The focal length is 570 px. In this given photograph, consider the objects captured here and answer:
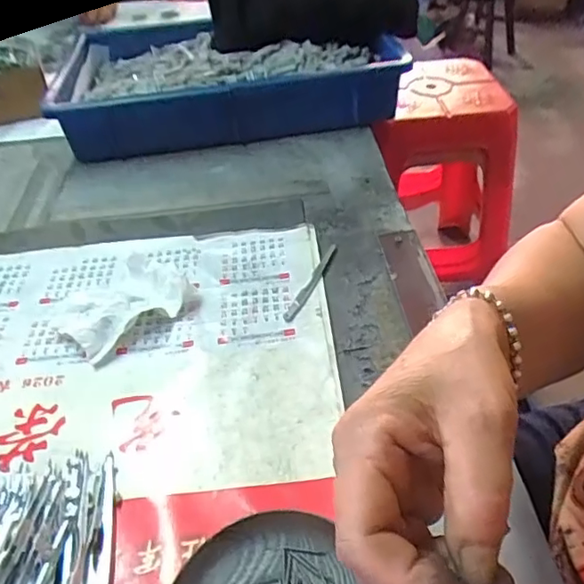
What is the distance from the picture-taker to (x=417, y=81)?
111.7cm

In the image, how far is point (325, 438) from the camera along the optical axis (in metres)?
0.379

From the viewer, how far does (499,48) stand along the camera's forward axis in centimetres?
238.1

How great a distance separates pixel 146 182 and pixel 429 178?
94.1cm

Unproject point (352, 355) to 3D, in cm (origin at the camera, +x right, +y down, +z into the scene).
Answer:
(4.6, 4.8, 43.1)

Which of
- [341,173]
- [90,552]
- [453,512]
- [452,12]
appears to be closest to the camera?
[453,512]

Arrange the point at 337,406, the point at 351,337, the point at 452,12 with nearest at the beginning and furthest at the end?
the point at 337,406 → the point at 351,337 → the point at 452,12

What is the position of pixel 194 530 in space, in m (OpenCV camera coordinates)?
(-0.058, 0.142, 0.338)

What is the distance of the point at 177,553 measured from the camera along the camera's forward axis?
0.327 meters

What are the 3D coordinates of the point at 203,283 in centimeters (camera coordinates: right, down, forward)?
(-8.0, -0.8, 51.5)

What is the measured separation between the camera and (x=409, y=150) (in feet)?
3.618

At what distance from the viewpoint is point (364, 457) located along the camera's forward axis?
0.202 metres

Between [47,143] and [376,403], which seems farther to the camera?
[47,143]

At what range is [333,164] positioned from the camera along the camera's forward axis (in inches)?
25.59

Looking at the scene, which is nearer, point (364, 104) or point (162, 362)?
point (162, 362)

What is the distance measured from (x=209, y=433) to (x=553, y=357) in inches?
8.89

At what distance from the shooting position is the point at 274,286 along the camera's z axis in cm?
49.9

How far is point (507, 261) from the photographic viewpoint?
1.213ft

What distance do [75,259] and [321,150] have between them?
30.8 cm

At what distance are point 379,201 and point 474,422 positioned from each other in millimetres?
407

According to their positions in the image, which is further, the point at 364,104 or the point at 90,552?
the point at 364,104

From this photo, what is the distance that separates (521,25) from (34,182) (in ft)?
7.420

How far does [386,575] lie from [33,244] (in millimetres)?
520
